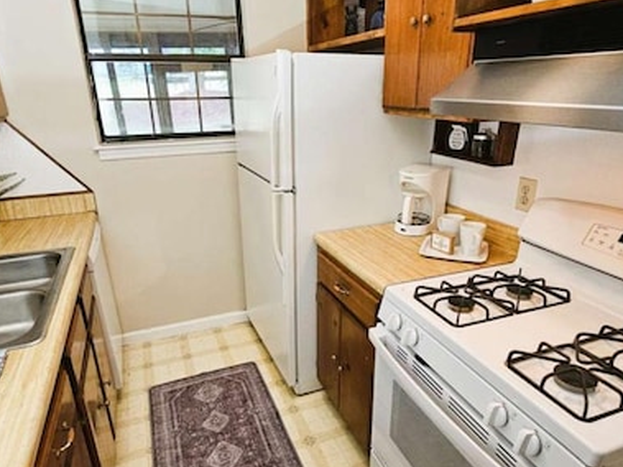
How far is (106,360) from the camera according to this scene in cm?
203

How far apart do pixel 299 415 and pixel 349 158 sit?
1.28 metres

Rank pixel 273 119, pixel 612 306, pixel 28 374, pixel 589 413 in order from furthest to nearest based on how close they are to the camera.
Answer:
pixel 273 119
pixel 612 306
pixel 28 374
pixel 589 413

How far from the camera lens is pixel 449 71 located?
1.53m

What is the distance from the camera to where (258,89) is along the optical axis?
6.68 feet

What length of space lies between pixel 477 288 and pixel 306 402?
1268mm

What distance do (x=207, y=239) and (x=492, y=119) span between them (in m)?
1.97

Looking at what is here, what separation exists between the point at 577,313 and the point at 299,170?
117cm

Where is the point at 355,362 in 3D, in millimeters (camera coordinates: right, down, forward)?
(181, 529, 1768)

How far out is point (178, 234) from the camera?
2690 millimetres

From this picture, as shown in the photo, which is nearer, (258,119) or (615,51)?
(615,51)

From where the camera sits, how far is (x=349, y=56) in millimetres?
1866

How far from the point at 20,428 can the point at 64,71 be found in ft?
6.41

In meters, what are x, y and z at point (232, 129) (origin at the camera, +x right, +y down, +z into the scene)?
(-0.48, -0.63, 2.72)

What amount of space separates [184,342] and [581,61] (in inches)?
99.0

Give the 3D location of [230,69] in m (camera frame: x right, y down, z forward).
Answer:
(-0.46, -0.92, 2.54)

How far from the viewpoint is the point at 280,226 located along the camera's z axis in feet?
6.80

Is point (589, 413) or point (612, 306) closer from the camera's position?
point (589, 413)

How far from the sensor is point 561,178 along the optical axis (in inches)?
60.3

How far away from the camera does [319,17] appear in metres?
2.55

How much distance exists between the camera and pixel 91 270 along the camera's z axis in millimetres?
1922

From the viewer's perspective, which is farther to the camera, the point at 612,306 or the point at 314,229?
the point at 314,229

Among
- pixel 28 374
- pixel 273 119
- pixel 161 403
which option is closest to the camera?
pixel 28 374
